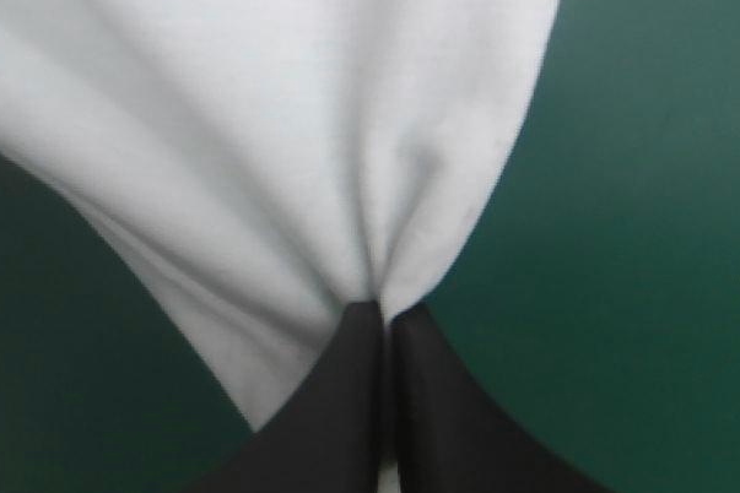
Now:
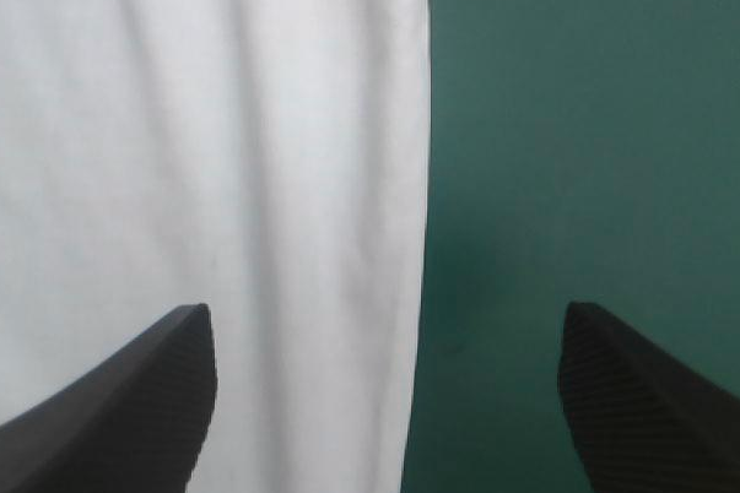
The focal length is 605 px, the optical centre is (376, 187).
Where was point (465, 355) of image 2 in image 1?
[492, 315]
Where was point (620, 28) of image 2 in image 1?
out of view
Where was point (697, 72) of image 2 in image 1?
out of view
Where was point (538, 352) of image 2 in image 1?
[586, 316]
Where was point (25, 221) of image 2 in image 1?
out of view
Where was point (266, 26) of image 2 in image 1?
out of view
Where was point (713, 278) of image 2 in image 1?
out of view
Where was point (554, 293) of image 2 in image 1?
[622, 250]
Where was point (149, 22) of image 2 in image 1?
out of view
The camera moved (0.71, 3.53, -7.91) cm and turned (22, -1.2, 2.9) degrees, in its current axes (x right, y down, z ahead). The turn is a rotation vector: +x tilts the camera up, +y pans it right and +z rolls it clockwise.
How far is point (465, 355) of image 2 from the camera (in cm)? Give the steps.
Same point in image 1: (492, 315)
Lens distortion: small
With the camera's turn undone = (492, 315) rotated by (-22, 1.2, -2.9) degrees = (541, 587)
Parallax in y = 587 - 355 = 232 px
Pixels from centre = 587 - 187 = 400 px
Depth = (focal length · move down - pixels from centre · move ahead) / parallax = (605 · 3.53 - 400 · (-7.91)) / 232 = (2135.65 - (-3164)) / 232 = 5299.65 / 232 = 22.8 cm
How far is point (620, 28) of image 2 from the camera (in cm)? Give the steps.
Same point in image 1: out of view, so can't triangulate
Depth by eye ≈ 22.6 cm
